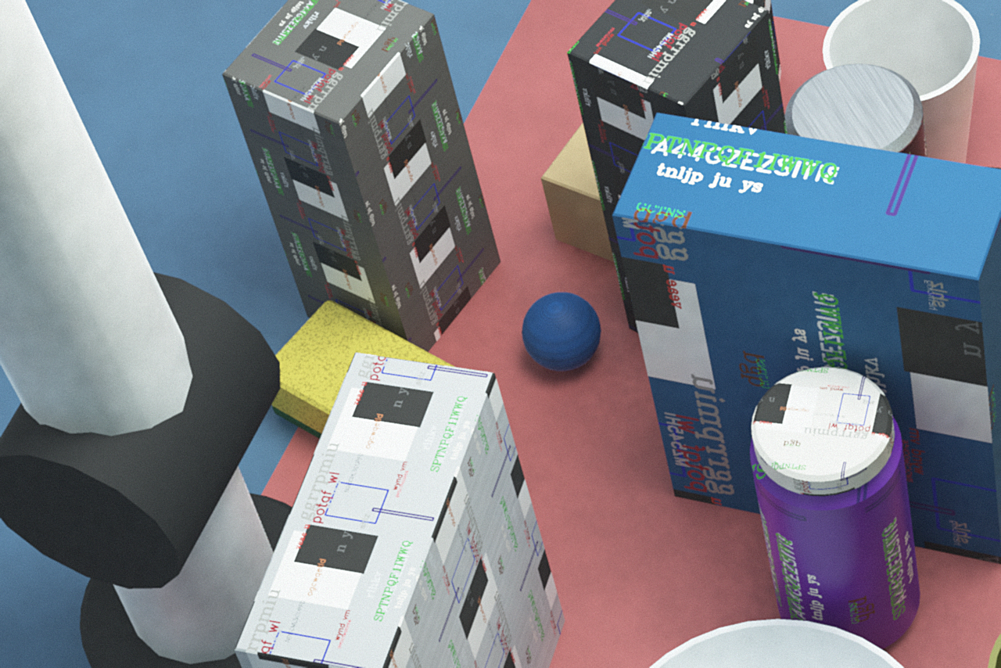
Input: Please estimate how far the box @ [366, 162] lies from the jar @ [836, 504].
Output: approximately 29 centimeters
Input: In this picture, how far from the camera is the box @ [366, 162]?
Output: approximately 151 centimeters
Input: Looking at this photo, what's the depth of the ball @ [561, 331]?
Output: approximately 158 centimeters
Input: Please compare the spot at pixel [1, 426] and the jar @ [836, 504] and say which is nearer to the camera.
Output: the jar @ [836, 504]
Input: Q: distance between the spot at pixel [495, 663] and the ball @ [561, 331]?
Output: approximately 22 centimeters
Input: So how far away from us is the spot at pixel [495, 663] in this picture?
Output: approximately 142 centimeters
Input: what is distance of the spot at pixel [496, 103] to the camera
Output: approximately 173 centimeters
